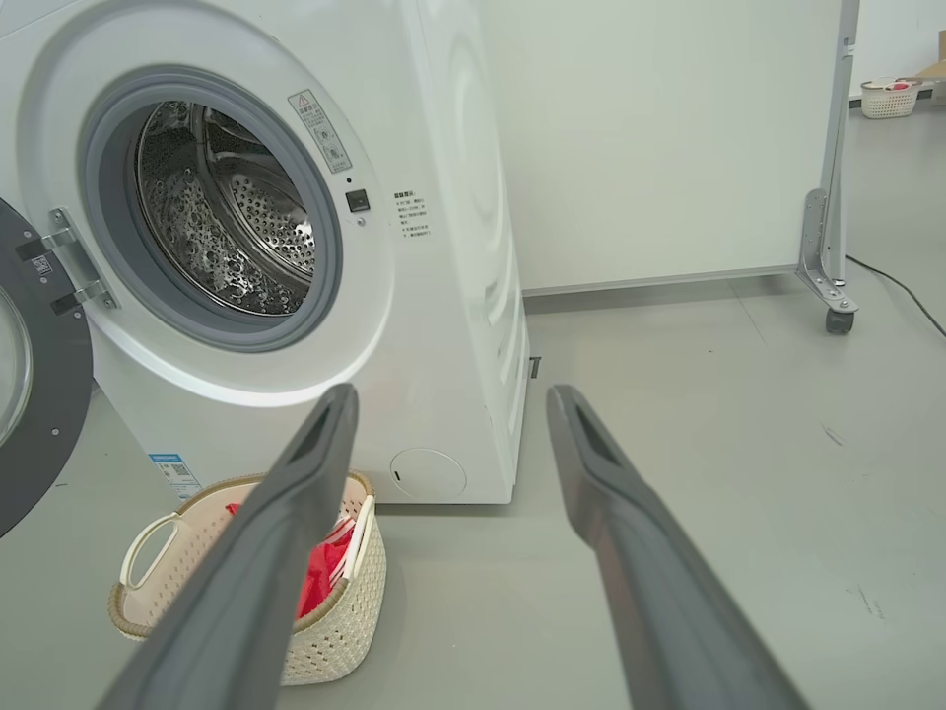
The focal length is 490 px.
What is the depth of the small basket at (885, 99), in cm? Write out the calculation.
Actual span: about 22.2 cm
Opposite edges: (862, 99), (915, 99)
Apparent span = 915 - 862 = 53 px
Distance from the camera = focal length * actual span / apparent span = 490 * 22.2 / 53 = 205.2 cm
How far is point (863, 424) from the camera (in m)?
0.658
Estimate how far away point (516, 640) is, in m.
0.512
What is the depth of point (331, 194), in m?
0.482
